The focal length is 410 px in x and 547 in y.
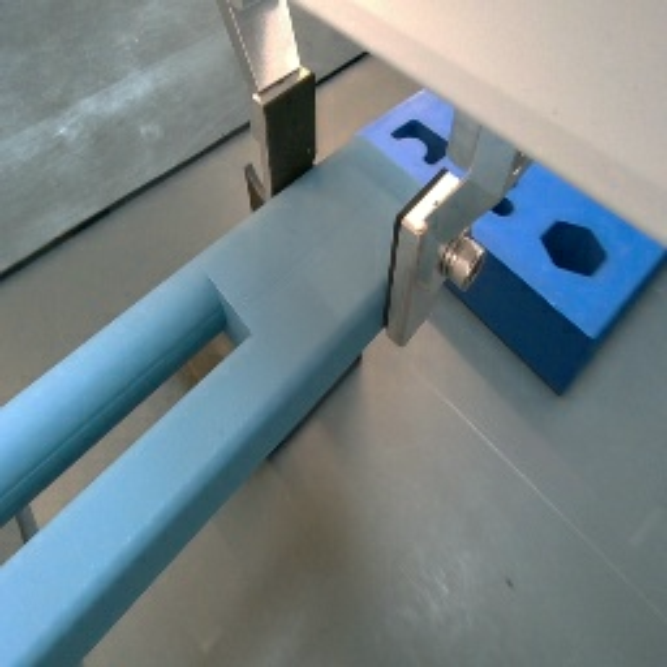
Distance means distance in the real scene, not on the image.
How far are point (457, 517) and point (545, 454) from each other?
0.230 feet

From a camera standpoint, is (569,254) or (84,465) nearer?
(84,465)

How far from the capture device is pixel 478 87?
0.235 ft

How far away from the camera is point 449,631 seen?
219 mm

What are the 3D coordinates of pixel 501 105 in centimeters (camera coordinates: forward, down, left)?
(7.0, -3.0, -3.1)

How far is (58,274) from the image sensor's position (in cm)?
37.1

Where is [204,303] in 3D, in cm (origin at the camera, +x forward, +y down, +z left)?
(12.6, -0.7, 3.8)

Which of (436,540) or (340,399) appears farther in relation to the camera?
(340,399)

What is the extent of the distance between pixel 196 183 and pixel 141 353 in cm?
34.2

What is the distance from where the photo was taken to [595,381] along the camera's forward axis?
28.8cm

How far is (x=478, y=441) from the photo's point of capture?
0.889 feet

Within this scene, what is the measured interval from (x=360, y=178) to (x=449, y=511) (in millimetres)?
174

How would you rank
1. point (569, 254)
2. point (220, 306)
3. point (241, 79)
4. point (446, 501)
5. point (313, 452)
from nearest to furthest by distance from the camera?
point (220, 306)
point (446, 501)
point (313, 452)
point (569, 254)
point (241, 79)

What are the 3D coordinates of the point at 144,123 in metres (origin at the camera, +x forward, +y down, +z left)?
(0.421, -0.164, 0.189)

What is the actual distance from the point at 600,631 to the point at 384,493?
0.411 feet

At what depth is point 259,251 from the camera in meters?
0.131

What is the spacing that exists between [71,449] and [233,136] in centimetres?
40.7

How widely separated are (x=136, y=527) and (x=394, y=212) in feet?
0.340

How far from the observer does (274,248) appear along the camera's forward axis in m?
0.131

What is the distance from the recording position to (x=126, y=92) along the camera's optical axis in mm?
414

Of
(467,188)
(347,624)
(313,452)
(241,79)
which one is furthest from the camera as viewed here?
(241,79)

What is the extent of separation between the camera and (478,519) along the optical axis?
9.71 inches

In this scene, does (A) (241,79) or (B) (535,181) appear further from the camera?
(A) (241,79)
